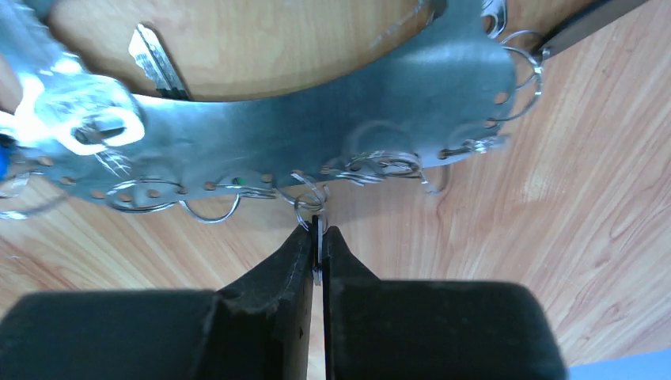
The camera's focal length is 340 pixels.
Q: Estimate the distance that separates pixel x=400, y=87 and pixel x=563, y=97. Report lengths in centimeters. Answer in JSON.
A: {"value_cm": 6.6}
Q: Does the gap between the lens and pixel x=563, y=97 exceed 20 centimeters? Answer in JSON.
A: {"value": false}
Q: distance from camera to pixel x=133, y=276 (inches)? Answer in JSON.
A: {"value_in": 6.4}
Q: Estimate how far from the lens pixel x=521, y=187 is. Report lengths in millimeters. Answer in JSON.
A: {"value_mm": 156}
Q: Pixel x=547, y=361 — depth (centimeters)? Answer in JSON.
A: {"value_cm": 2.9}
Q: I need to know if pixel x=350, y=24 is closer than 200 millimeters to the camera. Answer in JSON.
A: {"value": true}
